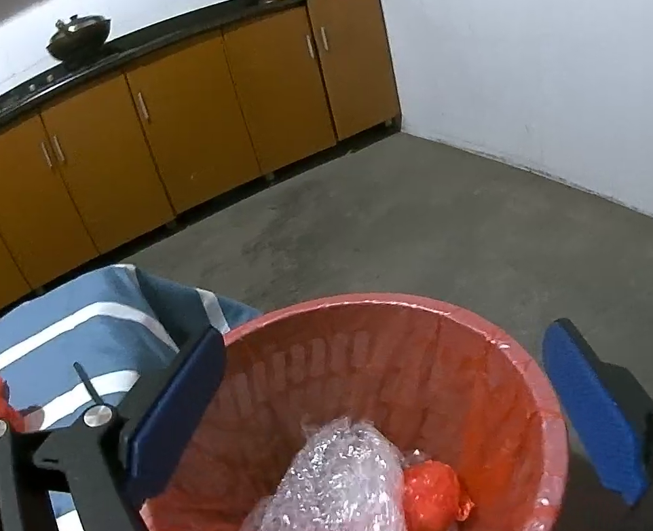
Can you tell if the black wok seen at (77,34) is closer to the camera than the spot at (431,144)? Write 1 for yes and 0 for no.
Answer:
1
From the viewpoint of this shot, is the dark counter seen at (169,38) under 3 metres away? Write 1 for yes and 0 for no.
Answer:
1
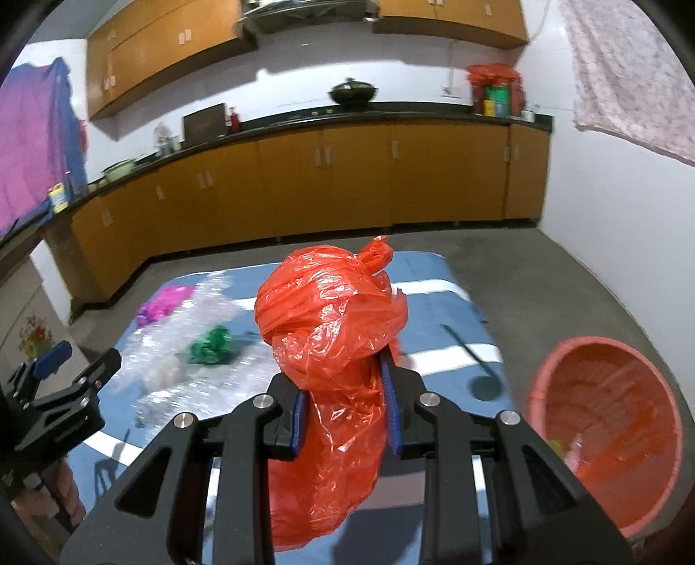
Can you tell if the spot at (305,384) is closer to the camera than the green wad seen at (211,346)? Write 1 for yes and 0 for no.
Answer:
1
From the viewpoint of this shot, is the knotted orange bag seen at (329,331) under 0.06 metres away? Write 1 for yes and 0 for no.
Answer:
0
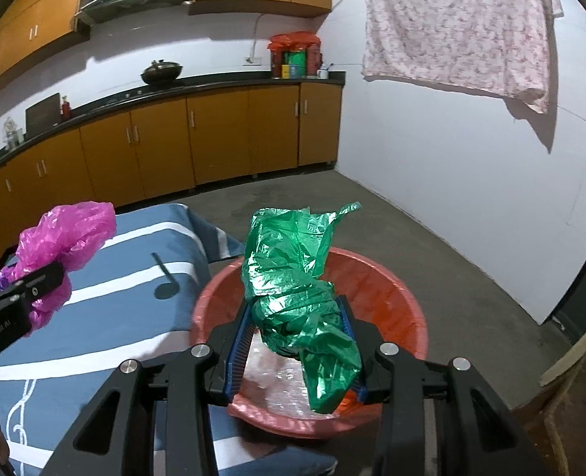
Can you tell if the red basin seen at (409,301) is closer to the camera than the spot at (96,153)? Write 1 for yes and 0 for no.
Answer:
1
From the viewpoint of this shot, is the spot at (189,251) under 0.18 metres away? Write 1 for yes and 0 for no.
Answer:
0
